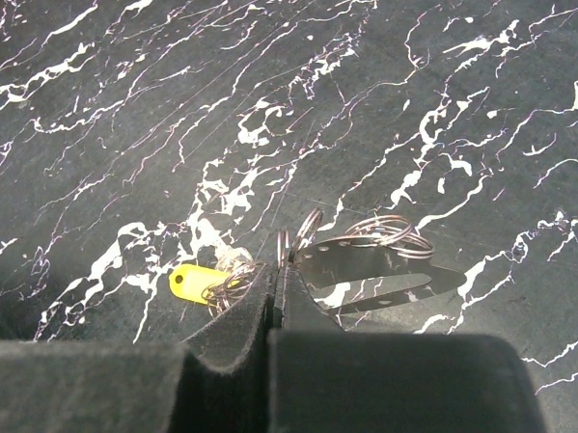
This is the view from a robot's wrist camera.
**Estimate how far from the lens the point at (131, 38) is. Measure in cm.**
About 38cm

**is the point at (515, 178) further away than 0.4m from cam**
No

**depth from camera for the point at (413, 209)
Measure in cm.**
About 27cm

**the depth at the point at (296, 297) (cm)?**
About 11cm

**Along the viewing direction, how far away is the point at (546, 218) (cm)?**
About 26cm

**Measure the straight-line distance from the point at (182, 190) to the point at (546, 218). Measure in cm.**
About 24cm

